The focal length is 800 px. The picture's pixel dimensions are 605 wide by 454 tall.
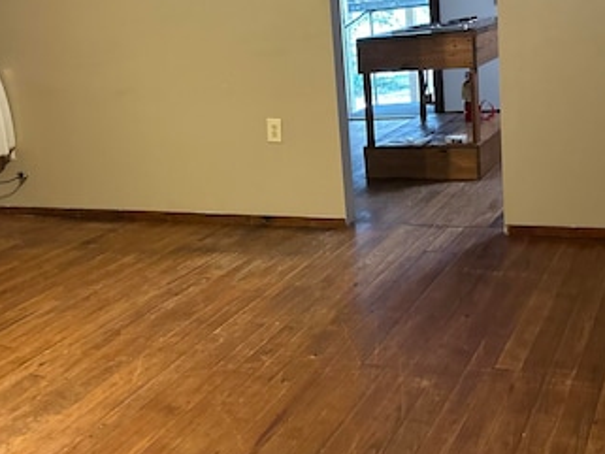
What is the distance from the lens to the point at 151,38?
3.88 metres

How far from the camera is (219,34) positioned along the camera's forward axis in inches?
147

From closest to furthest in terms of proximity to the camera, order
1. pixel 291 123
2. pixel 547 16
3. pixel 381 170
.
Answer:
pixel 547 16, pixel 291 123, pixel 381 170

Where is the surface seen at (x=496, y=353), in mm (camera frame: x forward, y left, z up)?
(2367, -548, -355)

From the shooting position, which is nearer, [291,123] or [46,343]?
[46,343]

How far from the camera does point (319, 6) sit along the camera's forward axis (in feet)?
11.5

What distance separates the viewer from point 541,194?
3358mm

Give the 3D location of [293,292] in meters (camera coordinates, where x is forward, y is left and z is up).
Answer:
(2.96, 0.04, -0.24)

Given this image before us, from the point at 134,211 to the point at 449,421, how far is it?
2605 mm

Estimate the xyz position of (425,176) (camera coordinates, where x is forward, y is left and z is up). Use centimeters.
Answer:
(461, -69, 30)

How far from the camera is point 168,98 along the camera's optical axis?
12.9 feet

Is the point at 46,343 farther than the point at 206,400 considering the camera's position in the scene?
Yes

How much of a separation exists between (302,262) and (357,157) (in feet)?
7.04

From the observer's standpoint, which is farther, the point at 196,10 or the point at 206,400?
the point at 196,10

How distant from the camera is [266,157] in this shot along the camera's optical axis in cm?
383

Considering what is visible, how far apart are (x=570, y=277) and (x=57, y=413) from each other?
1789 millimetres

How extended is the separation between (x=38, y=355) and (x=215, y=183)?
5.32 ft

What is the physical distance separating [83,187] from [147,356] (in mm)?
2088

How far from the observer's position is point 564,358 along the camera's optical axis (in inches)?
90.7

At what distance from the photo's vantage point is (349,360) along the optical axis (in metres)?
2.38

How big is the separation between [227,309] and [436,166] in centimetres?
210

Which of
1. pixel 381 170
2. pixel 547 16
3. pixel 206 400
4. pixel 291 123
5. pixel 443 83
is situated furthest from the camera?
pixel 443 83

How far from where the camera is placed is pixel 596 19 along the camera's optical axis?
3.09 m
